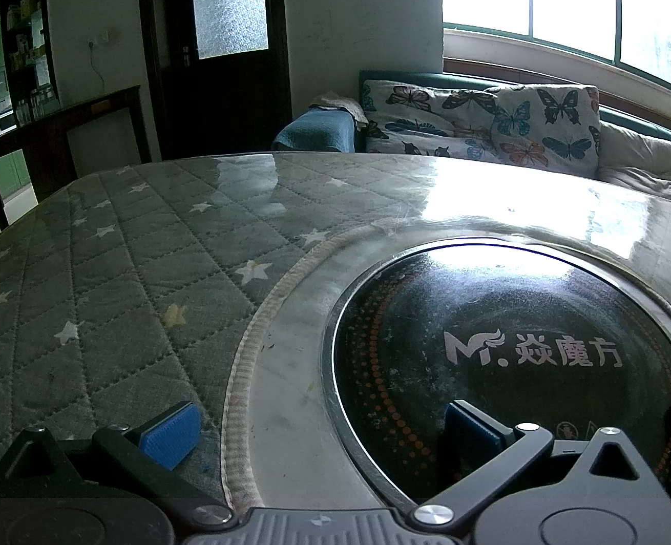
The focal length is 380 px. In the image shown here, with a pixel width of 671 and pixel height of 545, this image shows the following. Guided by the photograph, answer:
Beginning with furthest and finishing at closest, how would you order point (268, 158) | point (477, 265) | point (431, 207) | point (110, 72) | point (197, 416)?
point (110, 72)
point (268, 158)
point (431, 207)
point (477, 265)
point (197, 416)

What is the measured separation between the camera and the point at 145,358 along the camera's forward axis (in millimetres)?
187

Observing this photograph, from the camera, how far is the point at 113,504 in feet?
0.179

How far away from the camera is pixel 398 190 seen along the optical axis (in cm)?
36.8

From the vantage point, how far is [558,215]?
0.331 meters

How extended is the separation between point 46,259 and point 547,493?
1.349 ft

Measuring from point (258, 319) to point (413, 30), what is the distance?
191.6 cm

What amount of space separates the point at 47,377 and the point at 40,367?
15mm

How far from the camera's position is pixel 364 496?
126 millimetres

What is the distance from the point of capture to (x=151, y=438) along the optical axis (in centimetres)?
9.4

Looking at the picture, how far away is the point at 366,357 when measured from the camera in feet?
0.624

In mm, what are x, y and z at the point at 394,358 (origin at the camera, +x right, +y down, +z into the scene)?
(30, 43, 189)

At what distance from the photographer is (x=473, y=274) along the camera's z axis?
0.816ft

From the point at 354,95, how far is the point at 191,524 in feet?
6.571

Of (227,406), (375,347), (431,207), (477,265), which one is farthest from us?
(431,207)

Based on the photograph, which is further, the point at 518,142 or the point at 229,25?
the point at 229,25

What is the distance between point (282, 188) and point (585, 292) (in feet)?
0.965

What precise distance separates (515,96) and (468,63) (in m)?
0.524

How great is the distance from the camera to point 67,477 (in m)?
0.060

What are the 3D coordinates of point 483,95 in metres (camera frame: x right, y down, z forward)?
(0.663, -0.813, 1.503)

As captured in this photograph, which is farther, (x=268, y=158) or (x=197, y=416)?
(x=268, y=158)

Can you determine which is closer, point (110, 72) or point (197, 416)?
point (197, 416)

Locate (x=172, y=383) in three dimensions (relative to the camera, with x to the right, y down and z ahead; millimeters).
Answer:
(-81, 54, 172)
